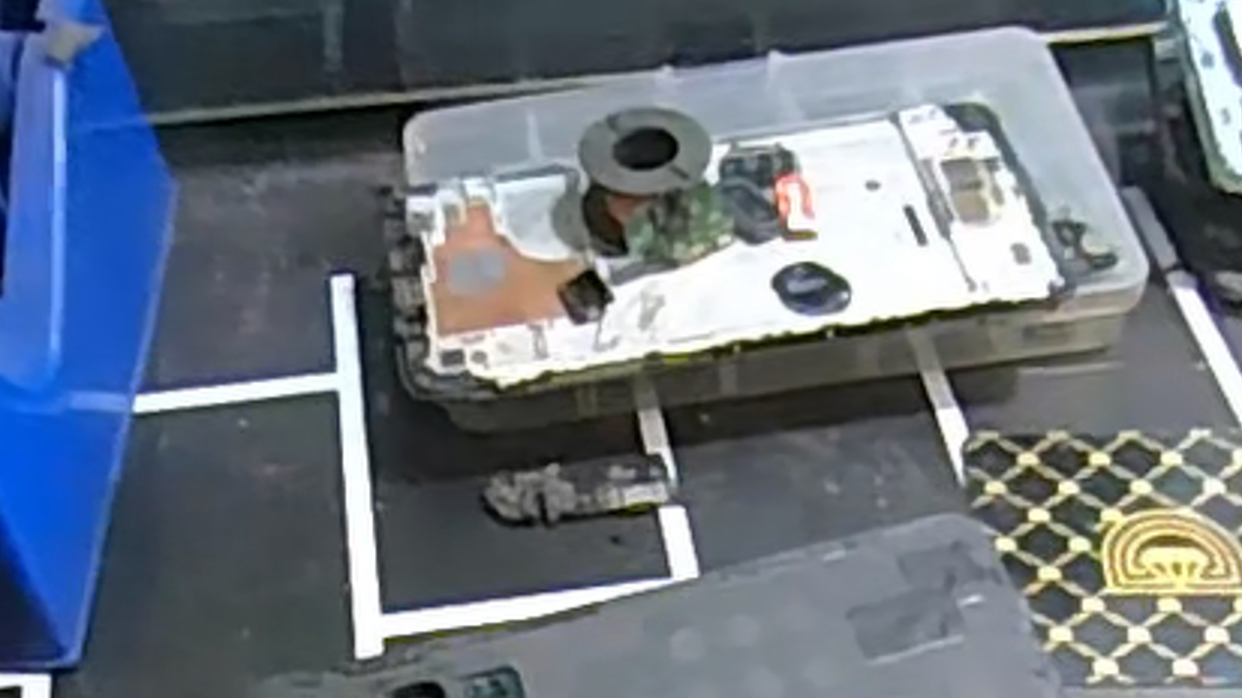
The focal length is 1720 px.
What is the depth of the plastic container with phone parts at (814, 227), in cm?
42.8
